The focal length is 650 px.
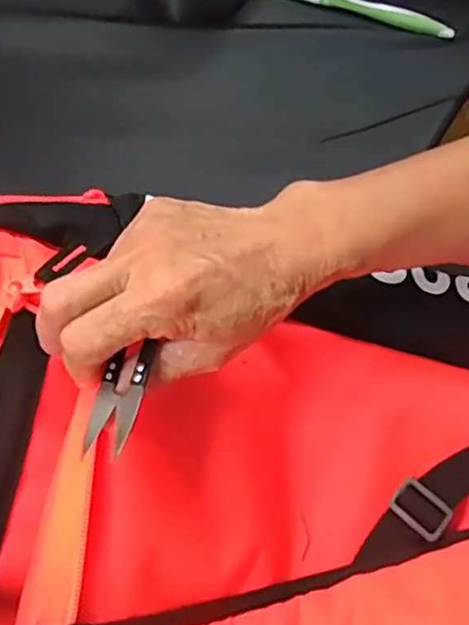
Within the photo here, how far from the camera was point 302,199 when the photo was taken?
314mm

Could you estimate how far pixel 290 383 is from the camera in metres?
0.397

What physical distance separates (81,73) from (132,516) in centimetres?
36.5

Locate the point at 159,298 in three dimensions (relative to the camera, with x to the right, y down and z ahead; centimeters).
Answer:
(-3.1, -0.7, 26.6)

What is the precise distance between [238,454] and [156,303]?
0.480ft

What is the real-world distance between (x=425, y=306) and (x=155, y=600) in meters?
0.227

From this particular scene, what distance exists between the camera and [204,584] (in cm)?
34.8

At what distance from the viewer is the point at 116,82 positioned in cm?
51.6

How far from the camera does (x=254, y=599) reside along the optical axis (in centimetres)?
37.7

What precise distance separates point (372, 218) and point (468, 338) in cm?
14.0

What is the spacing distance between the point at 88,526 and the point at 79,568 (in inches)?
0.68

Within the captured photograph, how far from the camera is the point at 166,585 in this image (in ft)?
1.077

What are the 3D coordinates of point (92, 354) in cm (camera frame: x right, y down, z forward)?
(-5.9, 1.7, 27.2)

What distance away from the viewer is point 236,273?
11.13 inches

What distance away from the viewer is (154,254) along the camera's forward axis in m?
0.277

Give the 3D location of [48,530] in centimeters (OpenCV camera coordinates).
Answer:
(-8.4, 9.7, 29.9)

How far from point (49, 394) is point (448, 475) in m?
0.236

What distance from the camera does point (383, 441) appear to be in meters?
0.396
